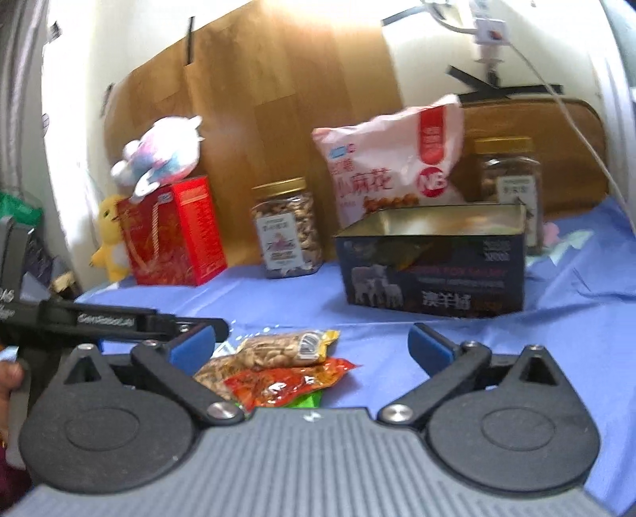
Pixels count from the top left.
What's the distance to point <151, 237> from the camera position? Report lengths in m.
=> 0.525 m
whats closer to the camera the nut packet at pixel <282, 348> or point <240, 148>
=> The nut packet at pixel <282, 348>
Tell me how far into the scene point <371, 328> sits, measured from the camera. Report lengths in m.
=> 0.271 m
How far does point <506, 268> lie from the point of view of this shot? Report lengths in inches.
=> 8.3 in
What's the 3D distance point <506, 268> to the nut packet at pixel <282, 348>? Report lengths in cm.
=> 20.2 cm
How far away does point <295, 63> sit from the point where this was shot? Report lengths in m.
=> 0.447 m
